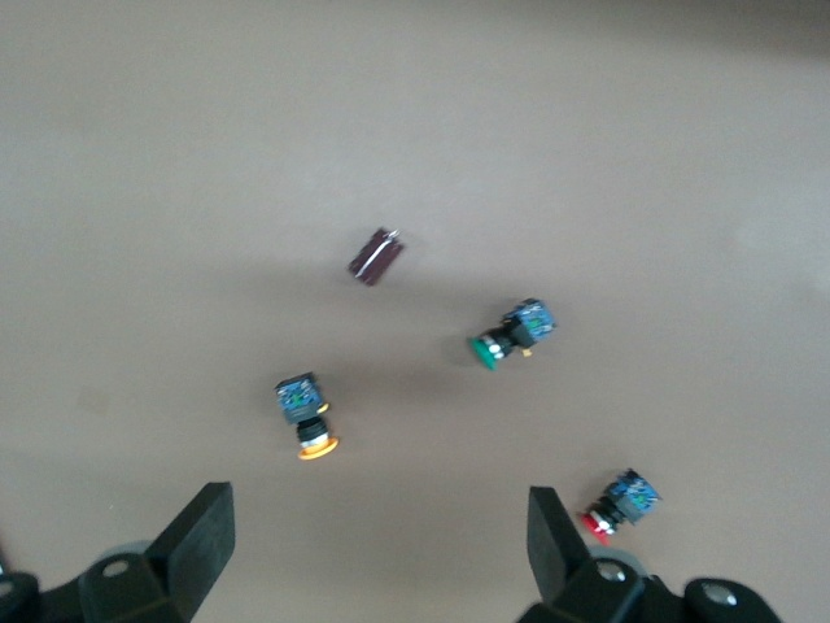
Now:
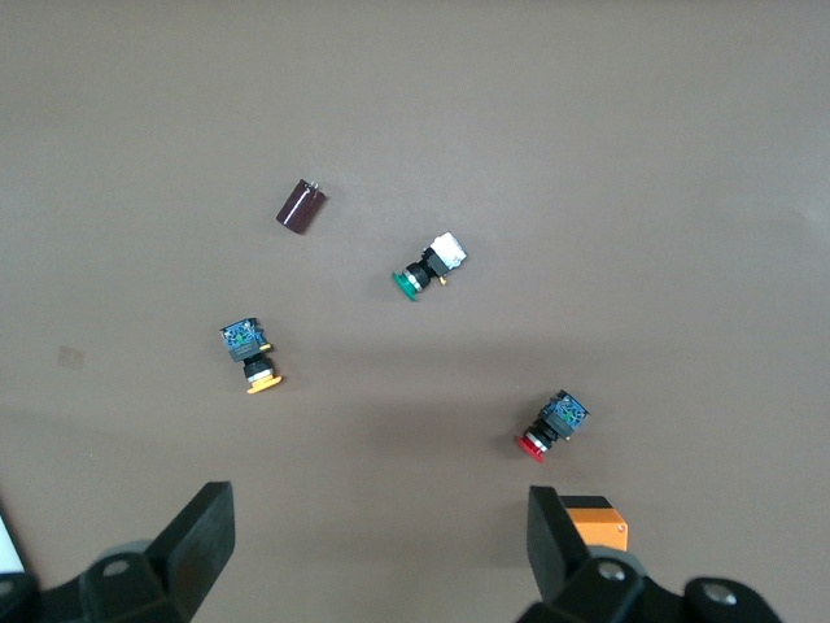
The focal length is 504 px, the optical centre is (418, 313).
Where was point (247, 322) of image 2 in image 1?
[305, 380]
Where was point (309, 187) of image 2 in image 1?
[388, 238]
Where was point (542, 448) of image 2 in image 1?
[608, 531]
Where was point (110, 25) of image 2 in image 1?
[167, 21]
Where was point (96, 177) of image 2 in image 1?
[137, 198]
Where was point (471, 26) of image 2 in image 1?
[585, 72]
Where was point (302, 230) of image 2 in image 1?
[374, 281]
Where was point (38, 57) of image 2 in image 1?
[75, 50]
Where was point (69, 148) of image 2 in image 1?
[106, 162]
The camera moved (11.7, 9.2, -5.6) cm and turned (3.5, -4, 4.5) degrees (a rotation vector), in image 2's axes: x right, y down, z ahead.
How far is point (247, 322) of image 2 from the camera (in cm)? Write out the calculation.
Match in image 1: (305, 380)
Lens distortion: small
With the camera's turn undone = (305, 380) rotated by (-3.5, 4, -4.5) degrees = (347, 418)
Disparity in x = 347 - 247 = 100 px
Pixels from centre = 347 - 418 = -71 px
Depth = (focal length · move right - pixels from centre · move ahead) / disparity = (504 · 11.7 - (-71) · (-5.6)) / 100 = (5896.8 - 397.6) / 100 = 5499.2 / 100 = 55.0 cm
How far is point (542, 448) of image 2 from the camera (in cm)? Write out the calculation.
Match in image 1: (608, 531)
Lens distortion: small
With the camera's turn undone = (608, 531) rotated by (-3.5, 4, -4.5) degrees = (675, 558)
Disparity in x = 675 - 542 = 133 px
Pixels from centre = 675 - 418 = 257 px
Depth = (focal length · move right - pixels from centre · move ahead) / disparity = (504 · 11.7 - 257 · (-5.6)) / 133 = (5896.8 - (-1439.2)) / 133 = 7336 / 133 = 55.2 cm
